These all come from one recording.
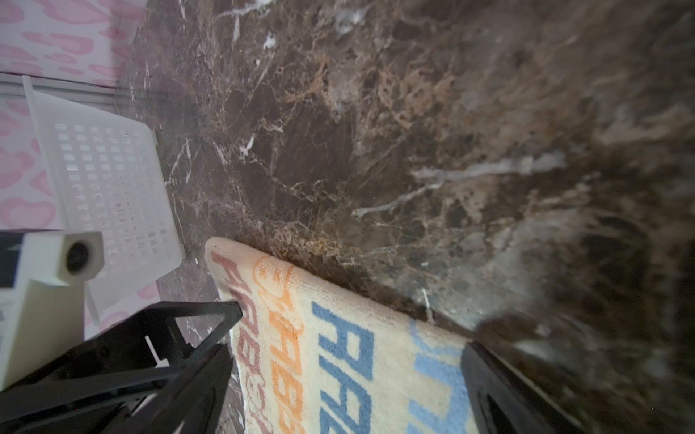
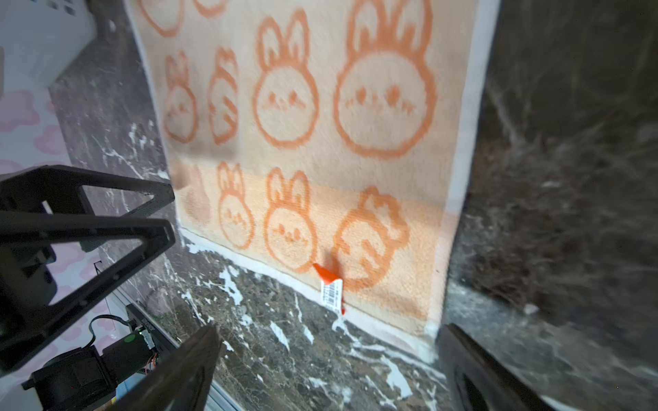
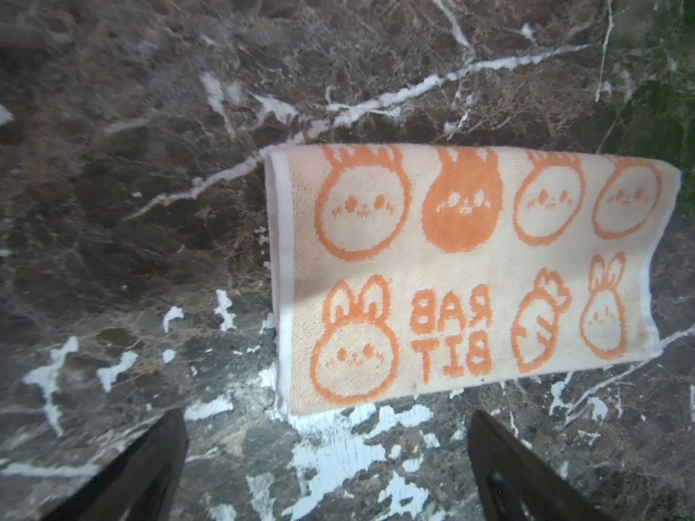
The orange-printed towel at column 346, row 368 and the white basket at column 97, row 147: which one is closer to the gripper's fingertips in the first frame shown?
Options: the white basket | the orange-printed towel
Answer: the orange-printed towel
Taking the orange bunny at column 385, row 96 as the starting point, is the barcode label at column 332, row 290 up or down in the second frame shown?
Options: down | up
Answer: down
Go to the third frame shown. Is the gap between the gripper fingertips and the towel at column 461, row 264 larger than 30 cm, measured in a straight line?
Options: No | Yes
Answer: No
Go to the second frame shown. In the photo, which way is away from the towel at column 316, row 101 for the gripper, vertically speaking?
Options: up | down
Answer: down
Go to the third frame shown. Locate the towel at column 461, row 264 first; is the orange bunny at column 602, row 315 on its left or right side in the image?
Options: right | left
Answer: right
